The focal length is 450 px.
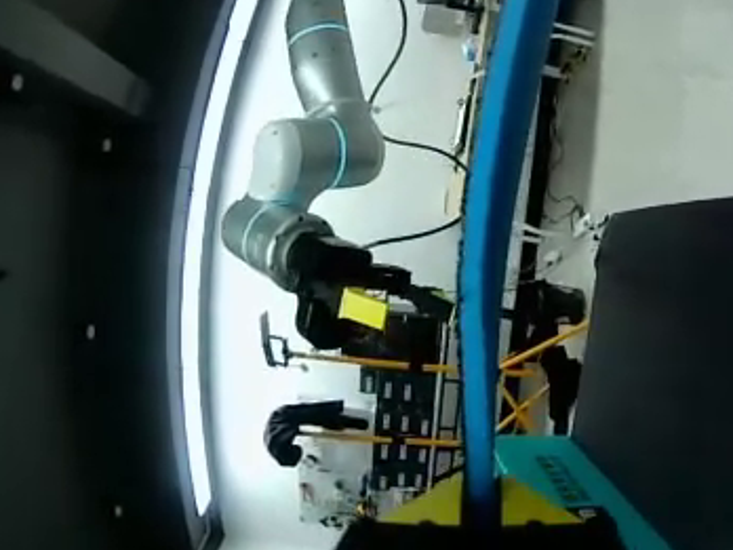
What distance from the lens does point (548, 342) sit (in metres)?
2.30

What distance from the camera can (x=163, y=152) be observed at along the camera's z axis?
291.6cm

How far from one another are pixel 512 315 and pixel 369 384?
44.37 inches

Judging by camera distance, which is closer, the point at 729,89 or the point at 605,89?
the point at 729,89

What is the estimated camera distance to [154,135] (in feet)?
9.50

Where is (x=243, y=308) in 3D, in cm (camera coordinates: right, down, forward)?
(-94.0, 23.2, 327.2)

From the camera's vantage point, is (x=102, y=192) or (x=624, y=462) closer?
(x=624, y=462)

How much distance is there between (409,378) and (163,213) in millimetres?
2095

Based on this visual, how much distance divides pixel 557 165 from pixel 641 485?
2922mm

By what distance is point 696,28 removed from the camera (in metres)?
1.32

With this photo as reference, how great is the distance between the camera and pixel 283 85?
3.16m

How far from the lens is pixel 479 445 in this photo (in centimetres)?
8.7

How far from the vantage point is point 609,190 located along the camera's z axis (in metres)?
2.11

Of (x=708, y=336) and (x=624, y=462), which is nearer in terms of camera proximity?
(x=708, y=336)

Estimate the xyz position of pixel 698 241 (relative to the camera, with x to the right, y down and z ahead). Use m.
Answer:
(0.378, -0.050, 0.410)

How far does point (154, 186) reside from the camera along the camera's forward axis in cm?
293.9

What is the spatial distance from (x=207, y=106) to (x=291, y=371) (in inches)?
80.13

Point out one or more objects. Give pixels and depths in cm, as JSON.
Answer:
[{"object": "insole", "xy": [498, 247], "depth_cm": 8.0}]
